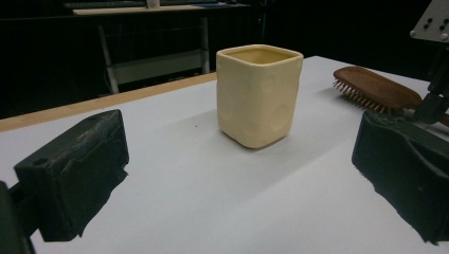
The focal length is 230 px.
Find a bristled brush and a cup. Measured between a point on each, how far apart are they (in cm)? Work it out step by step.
Bristled brush: pixel (378, 89), depth ≈ 38.2 cm
Cup: pixel (258, 95), depth ≈ 24.5 cm
Gap across the image ≈ 22.3 cm
Depth gap = 38.2 - 24.5 = 13.7 cm
Straight-line distance = √(gap across the image² + depth gap²) = √(22.3² + 13.7²) = 26.2 cm
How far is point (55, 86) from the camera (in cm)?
141.7
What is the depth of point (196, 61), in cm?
188.6
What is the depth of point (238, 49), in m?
0.30
